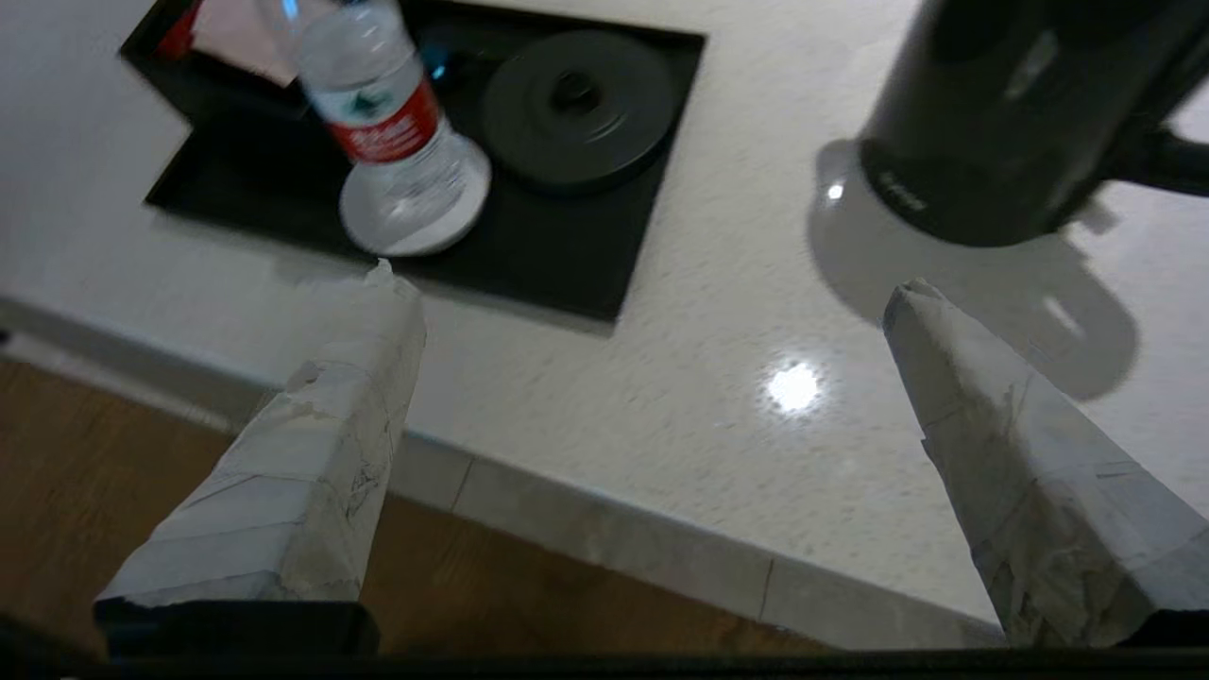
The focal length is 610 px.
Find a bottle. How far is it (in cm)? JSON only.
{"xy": [342, 39], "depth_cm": 27.8}
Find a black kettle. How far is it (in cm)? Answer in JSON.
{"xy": [1034, 91], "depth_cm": 26.8}
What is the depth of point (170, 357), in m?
0.390
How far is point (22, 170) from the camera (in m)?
0.465
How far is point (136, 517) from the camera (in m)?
1.173
